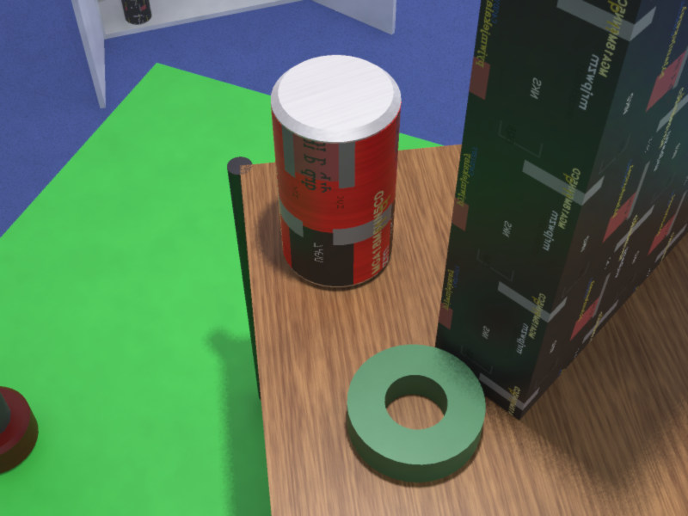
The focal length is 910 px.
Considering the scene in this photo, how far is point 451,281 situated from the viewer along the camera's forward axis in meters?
0.444

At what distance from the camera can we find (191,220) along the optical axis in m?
0.954

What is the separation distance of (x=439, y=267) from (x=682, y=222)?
0.143 meters

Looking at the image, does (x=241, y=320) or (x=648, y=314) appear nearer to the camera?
(x=648, y=314)

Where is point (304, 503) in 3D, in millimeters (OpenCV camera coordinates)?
(-20, 120, 448)

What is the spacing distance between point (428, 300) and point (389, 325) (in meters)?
0.029

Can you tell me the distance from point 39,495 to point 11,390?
0.093m

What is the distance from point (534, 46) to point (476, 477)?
22.9cm

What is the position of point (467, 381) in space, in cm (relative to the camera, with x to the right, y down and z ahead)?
(6.4, 6.4, 47.0)

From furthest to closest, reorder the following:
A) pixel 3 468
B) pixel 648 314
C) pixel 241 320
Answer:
pixel 241 320 > pixel 3 468 > pixel 648 314

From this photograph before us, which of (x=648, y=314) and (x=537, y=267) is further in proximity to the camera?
(x=648, y=314)

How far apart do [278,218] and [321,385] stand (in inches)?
4.90

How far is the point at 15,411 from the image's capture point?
76.8 centimetres

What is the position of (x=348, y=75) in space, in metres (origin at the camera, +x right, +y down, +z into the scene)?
(0.002, -0.093, 0.467)

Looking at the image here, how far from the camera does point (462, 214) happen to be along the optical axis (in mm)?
407

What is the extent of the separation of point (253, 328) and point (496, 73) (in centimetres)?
42.5

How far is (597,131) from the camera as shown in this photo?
32.3 cm

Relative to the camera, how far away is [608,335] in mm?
512

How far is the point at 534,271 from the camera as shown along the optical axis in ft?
1.294

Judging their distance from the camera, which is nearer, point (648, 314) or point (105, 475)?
point (648, 314)

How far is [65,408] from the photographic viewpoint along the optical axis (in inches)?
31.88

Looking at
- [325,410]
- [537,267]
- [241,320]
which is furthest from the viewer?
[241,320]

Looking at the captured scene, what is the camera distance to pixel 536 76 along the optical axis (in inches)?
12.92
